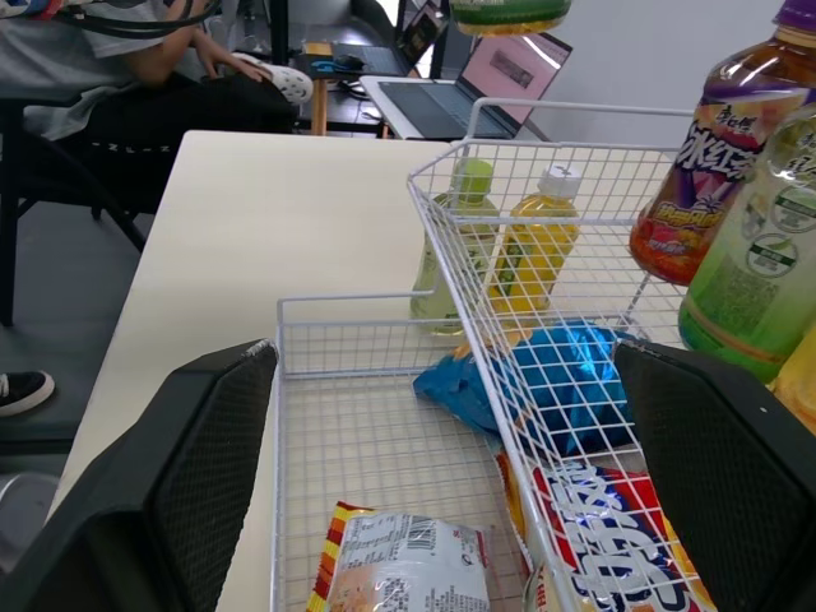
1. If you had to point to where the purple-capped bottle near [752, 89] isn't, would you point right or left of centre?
left
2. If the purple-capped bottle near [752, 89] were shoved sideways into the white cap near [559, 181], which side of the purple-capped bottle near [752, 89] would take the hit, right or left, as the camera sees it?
left
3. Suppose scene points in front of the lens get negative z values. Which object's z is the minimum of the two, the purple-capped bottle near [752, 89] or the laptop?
the laptop
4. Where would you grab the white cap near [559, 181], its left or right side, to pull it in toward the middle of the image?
left
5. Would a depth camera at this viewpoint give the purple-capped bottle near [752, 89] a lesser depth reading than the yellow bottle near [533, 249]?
yes
